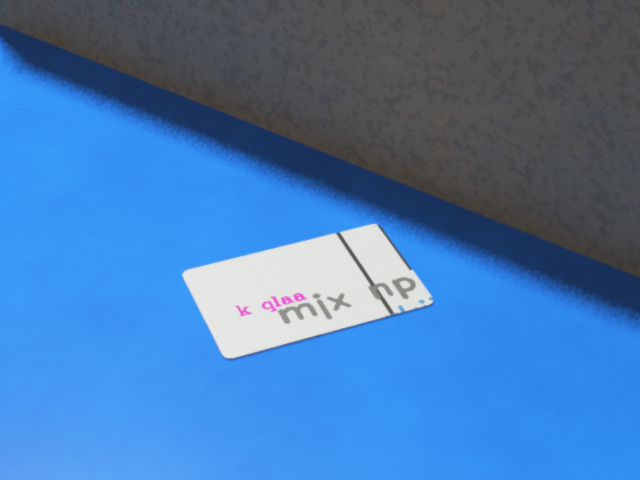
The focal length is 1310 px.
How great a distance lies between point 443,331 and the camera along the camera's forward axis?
496 mm

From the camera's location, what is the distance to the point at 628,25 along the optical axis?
465 millimetres

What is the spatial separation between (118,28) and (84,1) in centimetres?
2.2

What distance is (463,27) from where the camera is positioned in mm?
507

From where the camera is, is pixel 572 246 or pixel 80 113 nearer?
pixel 572 246

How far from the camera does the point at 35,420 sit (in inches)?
18.02

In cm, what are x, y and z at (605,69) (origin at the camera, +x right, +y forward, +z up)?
(10.4, 48.0, 6.2)

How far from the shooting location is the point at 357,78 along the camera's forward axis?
552mm

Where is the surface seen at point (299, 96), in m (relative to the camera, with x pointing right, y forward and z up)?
(-0.009, 0.577, 0.063)

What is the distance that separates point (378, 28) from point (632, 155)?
0.376 ft

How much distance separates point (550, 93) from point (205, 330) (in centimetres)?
15.9

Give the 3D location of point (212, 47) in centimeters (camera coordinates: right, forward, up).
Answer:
(-4.8, 59.3, 8.7)

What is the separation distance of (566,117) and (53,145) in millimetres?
230

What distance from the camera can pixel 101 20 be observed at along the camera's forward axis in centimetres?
62.6

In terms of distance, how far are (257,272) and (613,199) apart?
142 millimetres

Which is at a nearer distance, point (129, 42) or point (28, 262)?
point (28, 262)

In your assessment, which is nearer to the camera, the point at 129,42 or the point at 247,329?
the point at 247,329

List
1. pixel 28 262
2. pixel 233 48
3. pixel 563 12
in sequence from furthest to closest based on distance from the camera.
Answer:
pixel 233 48
pixel 28 262
pixel 563 12

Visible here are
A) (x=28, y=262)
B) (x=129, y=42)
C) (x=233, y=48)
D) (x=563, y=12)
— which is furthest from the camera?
(x=129, y=42)

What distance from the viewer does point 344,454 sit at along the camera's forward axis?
44.7 centimetres

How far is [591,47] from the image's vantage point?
1.571 feet

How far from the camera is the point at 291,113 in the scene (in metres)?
0.586

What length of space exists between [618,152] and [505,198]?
0.195 ft
